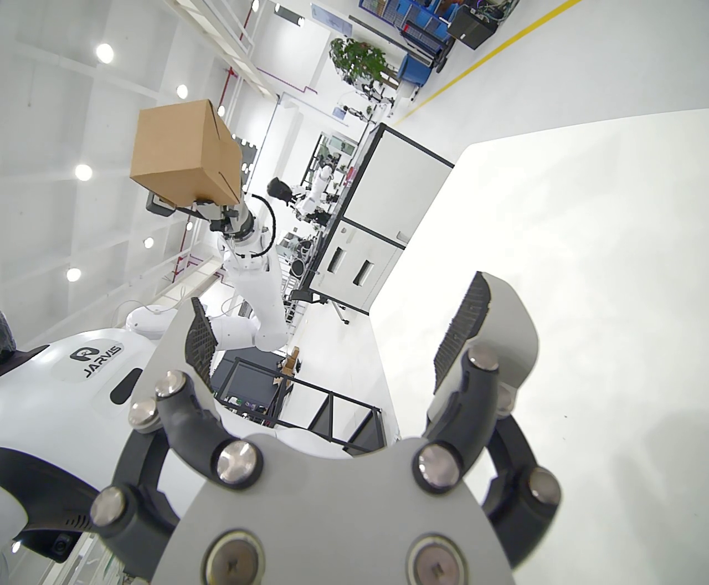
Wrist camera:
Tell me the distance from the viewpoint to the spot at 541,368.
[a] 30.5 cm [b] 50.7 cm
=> [a]
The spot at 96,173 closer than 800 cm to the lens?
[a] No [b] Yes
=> [b]
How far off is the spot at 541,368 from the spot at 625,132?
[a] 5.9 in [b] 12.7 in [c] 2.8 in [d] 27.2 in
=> [b]
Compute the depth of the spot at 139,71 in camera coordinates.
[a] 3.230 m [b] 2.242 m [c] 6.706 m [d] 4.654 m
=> [a]
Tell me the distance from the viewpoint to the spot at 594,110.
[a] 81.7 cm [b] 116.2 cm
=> [b]
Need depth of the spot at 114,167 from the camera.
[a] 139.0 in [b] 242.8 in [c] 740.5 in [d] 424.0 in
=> [a]
